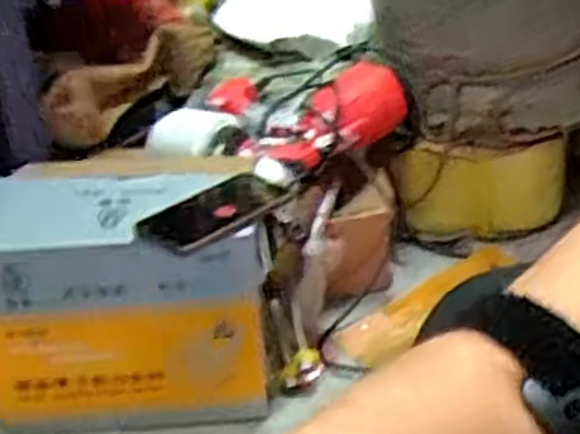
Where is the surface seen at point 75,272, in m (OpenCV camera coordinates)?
(-0.207, 0.054, 0.875)

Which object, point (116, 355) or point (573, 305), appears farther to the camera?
point (116, 355)

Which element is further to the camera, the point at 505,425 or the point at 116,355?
the point at 116,355

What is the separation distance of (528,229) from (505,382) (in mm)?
1121

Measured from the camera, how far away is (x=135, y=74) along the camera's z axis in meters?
1.281

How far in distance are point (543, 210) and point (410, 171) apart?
0.236 meters

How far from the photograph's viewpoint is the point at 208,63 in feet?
4.676

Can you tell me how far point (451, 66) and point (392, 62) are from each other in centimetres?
8.4

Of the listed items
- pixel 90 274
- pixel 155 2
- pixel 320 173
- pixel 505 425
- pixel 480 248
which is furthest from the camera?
pixel 155 2

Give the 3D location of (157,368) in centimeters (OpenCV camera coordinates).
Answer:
(-14.0, 16.2, 94.3)

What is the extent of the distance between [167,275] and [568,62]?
628 mm

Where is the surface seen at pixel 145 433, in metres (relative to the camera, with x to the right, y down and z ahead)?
(-0.159, 0.242, 0.987)

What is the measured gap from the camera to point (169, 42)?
1.369 m

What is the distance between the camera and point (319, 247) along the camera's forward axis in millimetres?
1065

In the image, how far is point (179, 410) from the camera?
0.985 metres

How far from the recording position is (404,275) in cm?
121.0

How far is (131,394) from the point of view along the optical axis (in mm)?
954

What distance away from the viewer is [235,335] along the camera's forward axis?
3.092 feet

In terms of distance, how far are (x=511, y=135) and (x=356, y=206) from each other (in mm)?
264

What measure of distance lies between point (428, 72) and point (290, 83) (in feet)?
0.759

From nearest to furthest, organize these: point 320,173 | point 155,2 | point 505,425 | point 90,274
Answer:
point 505,425 → point 90,274 → point 320,173 → point 155,2

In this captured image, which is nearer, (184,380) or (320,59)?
(184,380)

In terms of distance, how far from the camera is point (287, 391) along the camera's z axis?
102.1 cm
